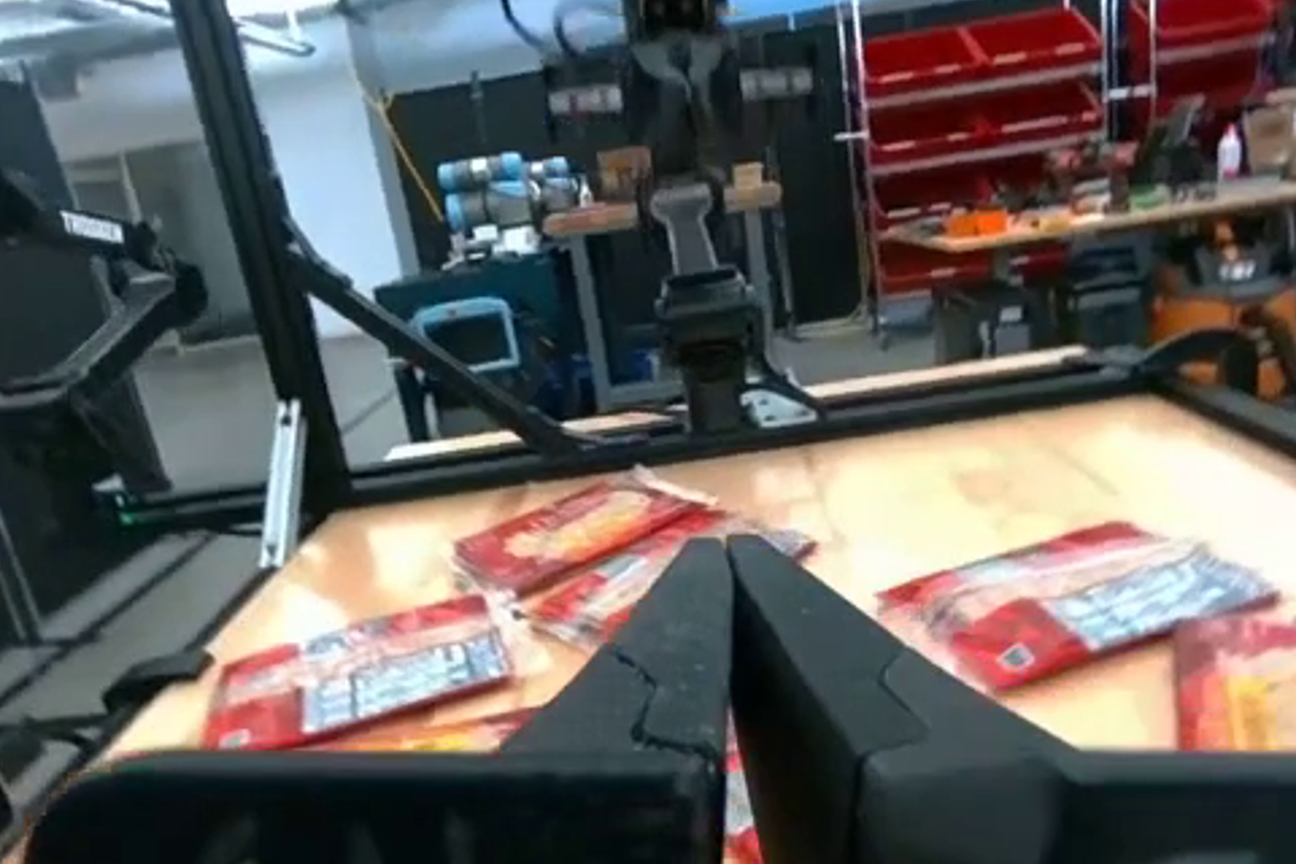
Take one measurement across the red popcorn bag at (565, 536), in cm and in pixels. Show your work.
Physical size ≈ 16.8 cm
Opposite edges: (467, 577), (676, 491)
Apparent size = √((676 - 467)² + (577 - 491)²) = 226 px
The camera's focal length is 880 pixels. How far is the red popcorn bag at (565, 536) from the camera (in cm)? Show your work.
Distance = focal length · physical size / apparent size = 880 · 16.8 / 226 = 65.4 cm
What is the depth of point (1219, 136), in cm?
340.4
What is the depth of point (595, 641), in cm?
47.8
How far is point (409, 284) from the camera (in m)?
2.768
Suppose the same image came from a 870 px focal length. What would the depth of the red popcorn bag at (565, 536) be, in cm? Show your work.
Distance = focal length · physical size / apparent size = 870 · 16.8 / 226 = 64.7 cm
